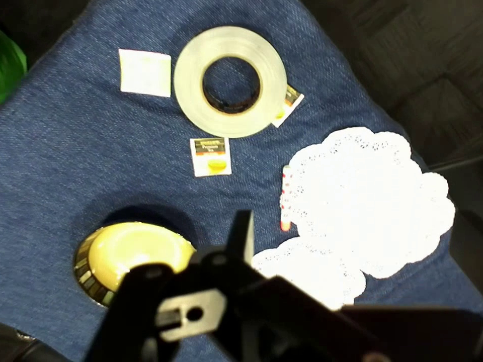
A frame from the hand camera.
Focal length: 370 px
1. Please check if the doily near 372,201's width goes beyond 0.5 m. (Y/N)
N
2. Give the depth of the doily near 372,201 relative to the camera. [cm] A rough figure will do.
about 67 cm
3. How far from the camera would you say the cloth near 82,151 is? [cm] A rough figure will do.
about 54 cm
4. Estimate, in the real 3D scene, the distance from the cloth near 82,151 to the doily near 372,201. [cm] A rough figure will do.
about 48 cm
